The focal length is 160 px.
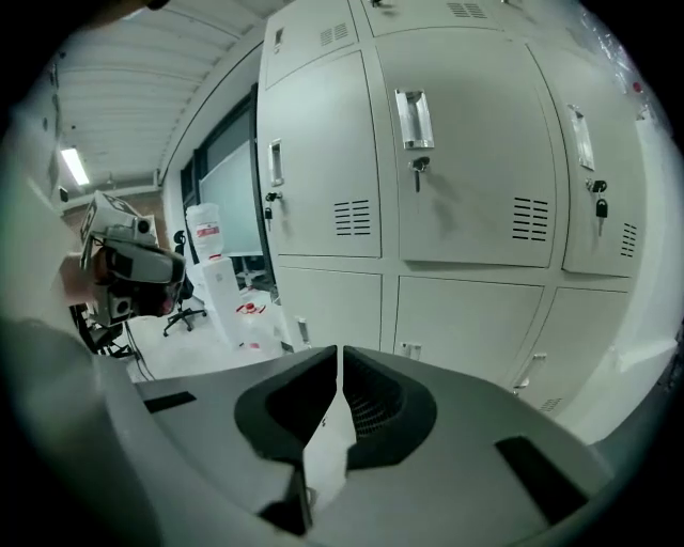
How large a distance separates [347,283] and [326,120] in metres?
0.327

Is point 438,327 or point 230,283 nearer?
point 438,327

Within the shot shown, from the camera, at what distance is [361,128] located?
0.221m

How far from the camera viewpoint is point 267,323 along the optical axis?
1164 mm

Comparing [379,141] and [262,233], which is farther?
[262,233]

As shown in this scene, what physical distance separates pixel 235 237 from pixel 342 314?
2.063m

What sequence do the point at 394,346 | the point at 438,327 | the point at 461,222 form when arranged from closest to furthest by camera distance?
the point at 461,222 < the point at 438,327 < the point at 394,346

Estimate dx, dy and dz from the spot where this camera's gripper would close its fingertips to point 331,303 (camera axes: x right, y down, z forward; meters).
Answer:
(-0.016, 0.026, 0.259)

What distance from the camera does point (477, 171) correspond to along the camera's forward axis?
0.163 m

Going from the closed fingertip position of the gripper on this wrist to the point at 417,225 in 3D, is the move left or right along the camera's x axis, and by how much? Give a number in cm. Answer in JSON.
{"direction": "right", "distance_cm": 12.0}

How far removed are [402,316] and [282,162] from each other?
0.414 metres

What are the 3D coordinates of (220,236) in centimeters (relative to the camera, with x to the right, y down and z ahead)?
(-112.1, -30.8, 126.8)

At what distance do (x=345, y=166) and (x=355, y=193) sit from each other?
2.13 inches

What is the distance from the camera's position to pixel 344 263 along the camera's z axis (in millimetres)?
318

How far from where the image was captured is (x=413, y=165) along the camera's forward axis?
181 millimetres

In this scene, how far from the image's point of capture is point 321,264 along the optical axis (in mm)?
344

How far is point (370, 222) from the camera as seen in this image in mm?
270

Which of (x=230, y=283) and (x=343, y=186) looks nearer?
(x=343, y=186)

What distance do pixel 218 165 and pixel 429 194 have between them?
2.673 metres

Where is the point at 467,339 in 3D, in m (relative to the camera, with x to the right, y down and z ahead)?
(0.236, 0.130, 0.244)

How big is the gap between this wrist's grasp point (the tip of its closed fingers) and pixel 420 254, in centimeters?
19.8

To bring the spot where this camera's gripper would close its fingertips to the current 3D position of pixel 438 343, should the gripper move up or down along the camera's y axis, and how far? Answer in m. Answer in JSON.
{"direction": "down", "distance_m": 0.092}

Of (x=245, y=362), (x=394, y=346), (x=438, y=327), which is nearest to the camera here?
(x=438, y=327)

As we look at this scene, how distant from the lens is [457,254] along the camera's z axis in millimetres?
211

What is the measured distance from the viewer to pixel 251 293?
1689 mm

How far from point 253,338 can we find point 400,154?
1.362 meters

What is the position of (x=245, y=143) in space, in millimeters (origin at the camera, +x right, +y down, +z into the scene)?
(-1082, -1416, 1362)
